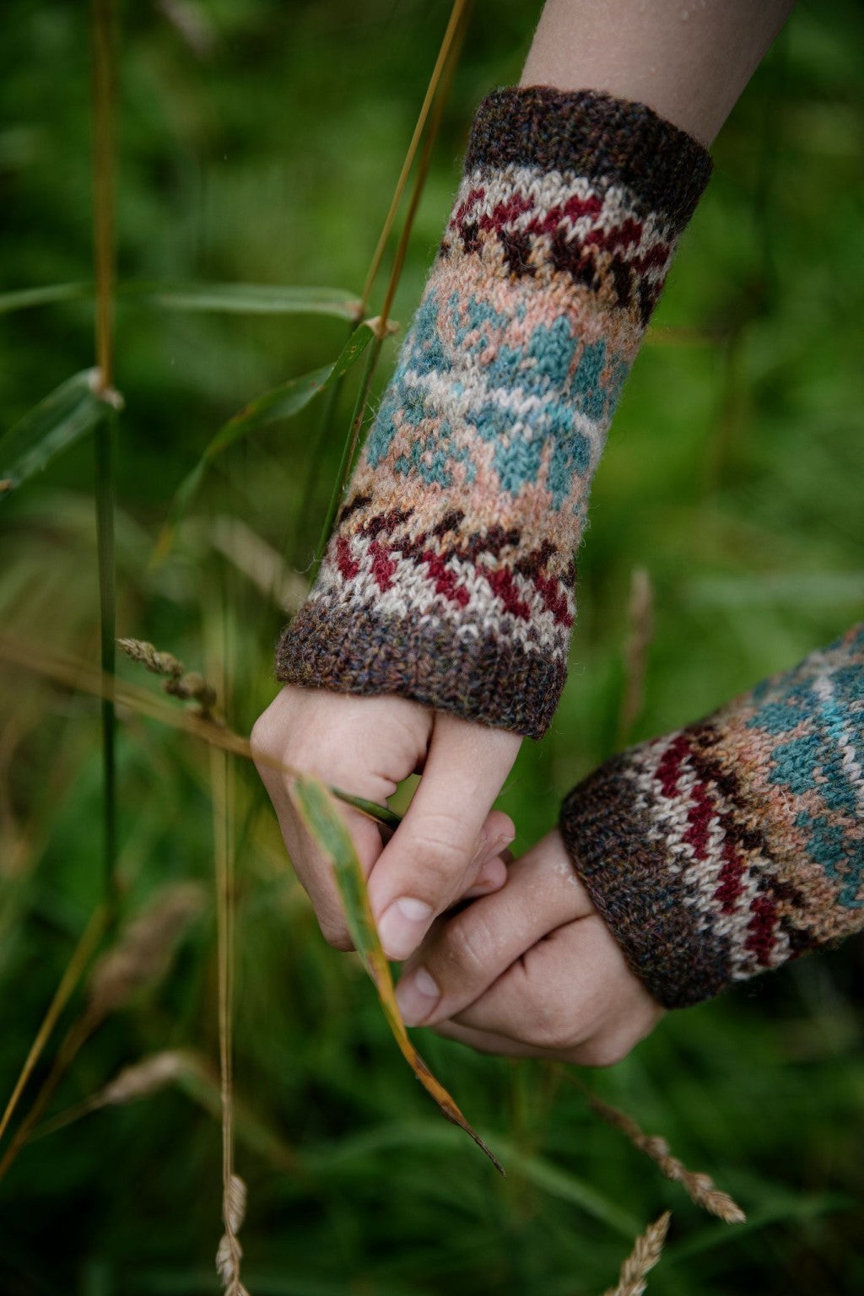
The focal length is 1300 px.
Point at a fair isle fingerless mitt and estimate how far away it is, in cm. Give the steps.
Location: (499, 413)
Opposite edges: (406, 693), (607, 97)
Apparent size = √((607 − 406)² + (693 − 97)²) = 629 px
Real size ≈ 18.8 cm
Distance from the camera = focal length × real size ÷ apparent size = 1300 × 18.8 ÷ 629 = 38.9 cm
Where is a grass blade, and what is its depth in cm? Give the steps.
Location: (367, 935)
Opposite edges: (305, 775), (503, 1172)
Apparent size = √((503 − 305)² + (1172 − 775)²) = 444 px
Real size ≈ 12.0 cm
Distance from the camera = focal length × real size ÷ apparent size = 1300 × 12.0 ÷ 444 = 35.1 cm
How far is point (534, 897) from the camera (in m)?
0.443
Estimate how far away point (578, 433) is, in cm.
39.8
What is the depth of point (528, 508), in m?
0.387
